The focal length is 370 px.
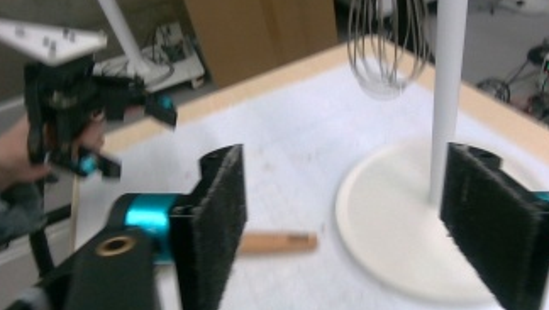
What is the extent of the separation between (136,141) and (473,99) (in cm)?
51.4

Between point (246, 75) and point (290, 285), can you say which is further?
point (246, 75)

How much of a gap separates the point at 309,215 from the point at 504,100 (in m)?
1.350

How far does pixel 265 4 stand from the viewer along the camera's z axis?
1849mm

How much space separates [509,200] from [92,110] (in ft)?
1.321

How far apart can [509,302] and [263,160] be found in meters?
0.422

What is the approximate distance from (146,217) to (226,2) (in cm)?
189.1

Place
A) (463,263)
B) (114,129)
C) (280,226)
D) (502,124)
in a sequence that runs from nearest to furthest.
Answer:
(463,263) → (280,226) → (502,124) → (114,129)

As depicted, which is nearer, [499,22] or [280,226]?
[280,226]

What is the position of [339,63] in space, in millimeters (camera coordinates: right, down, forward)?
(120, -168, 667)

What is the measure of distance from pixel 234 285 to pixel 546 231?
1.059 ft

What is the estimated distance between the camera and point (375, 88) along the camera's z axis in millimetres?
558

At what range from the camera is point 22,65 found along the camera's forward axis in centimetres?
240.4

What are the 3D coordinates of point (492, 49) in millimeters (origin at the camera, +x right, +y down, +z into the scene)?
(1106, -535, 1776)

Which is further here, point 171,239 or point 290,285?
point 290,285

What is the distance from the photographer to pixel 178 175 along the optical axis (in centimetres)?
50.4

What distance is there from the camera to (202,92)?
2.036 metres

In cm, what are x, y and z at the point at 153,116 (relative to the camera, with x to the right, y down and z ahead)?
(-13.3, -4.3, 42.1)

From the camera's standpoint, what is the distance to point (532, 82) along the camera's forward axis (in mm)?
1495

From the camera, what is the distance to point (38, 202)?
441 millimetres

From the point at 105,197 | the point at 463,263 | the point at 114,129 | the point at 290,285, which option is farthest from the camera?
the point at 114,129

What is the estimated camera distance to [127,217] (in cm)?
7.5

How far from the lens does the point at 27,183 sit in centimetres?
42.6
